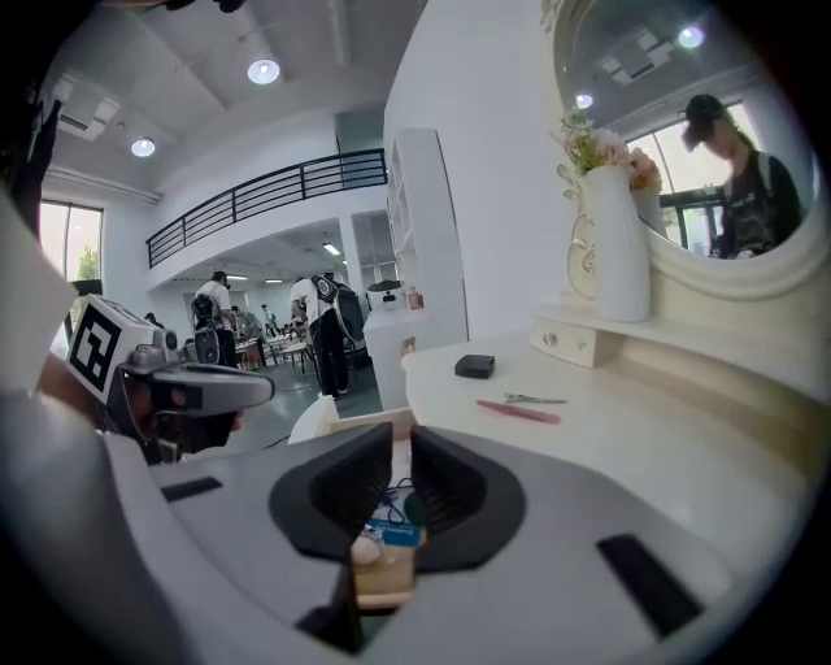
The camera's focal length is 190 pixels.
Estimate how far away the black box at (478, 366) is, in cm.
34.6
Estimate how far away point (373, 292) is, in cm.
260.3
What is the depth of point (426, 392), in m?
0.33
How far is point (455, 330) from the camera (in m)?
1.15
